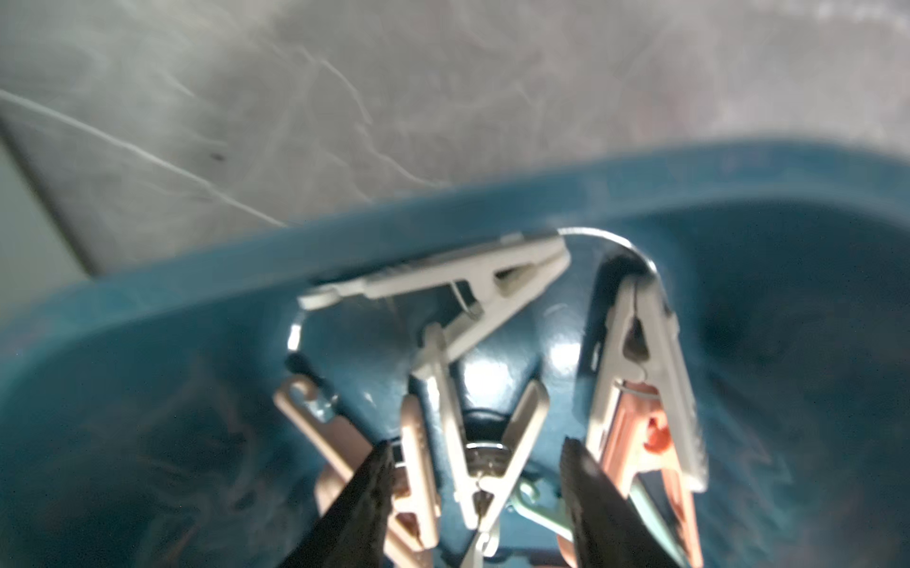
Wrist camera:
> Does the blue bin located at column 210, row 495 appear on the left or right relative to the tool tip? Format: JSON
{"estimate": "left"}
